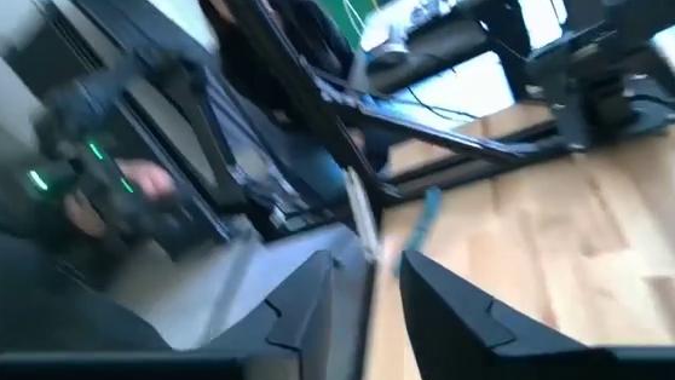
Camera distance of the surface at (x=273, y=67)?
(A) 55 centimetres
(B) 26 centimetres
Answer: A
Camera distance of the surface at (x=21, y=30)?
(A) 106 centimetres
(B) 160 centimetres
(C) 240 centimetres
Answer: C
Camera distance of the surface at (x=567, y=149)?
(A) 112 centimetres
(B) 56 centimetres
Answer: B
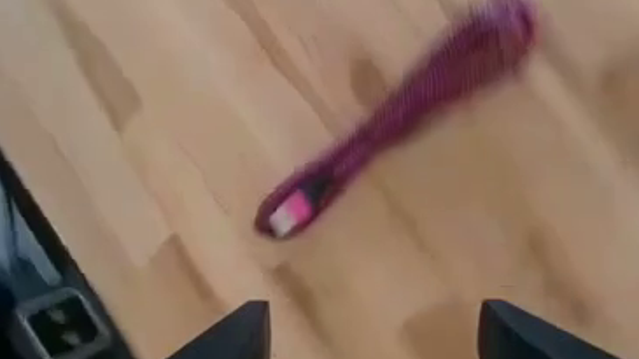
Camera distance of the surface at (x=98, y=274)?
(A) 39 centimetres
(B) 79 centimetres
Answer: A
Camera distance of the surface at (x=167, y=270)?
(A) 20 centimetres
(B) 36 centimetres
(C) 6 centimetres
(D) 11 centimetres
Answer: B
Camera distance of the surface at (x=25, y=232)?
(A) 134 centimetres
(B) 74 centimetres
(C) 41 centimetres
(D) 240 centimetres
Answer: C
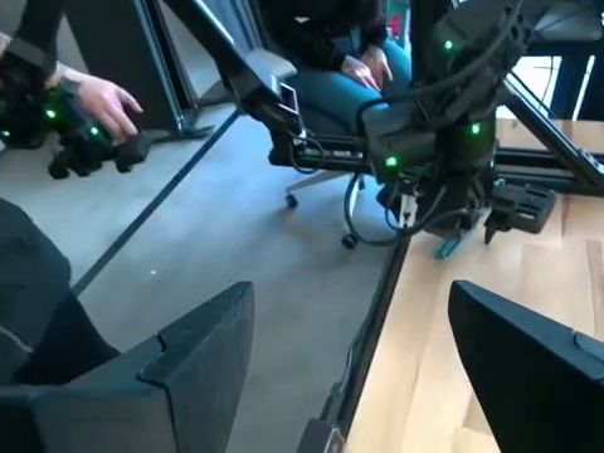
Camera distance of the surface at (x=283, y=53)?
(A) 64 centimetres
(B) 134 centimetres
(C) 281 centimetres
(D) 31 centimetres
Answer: B
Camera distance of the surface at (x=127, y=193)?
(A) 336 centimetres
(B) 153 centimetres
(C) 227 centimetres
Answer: C
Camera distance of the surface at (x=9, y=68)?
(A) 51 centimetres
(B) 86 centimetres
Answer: A
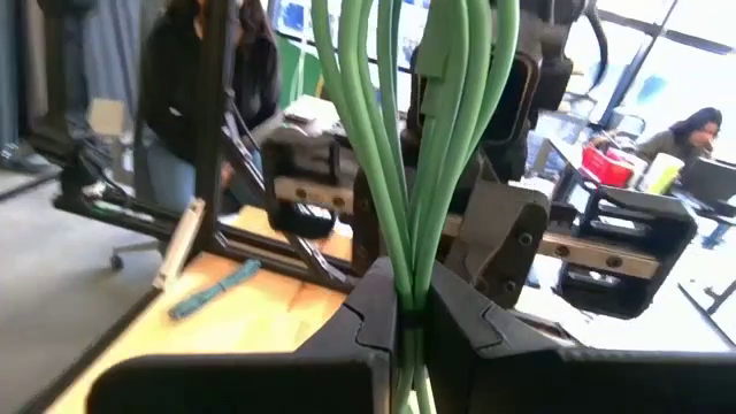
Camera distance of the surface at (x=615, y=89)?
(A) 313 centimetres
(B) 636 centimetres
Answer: A
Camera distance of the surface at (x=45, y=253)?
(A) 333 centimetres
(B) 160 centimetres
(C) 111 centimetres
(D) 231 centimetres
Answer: B
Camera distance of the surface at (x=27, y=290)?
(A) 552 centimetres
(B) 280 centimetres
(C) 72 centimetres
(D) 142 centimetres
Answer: D
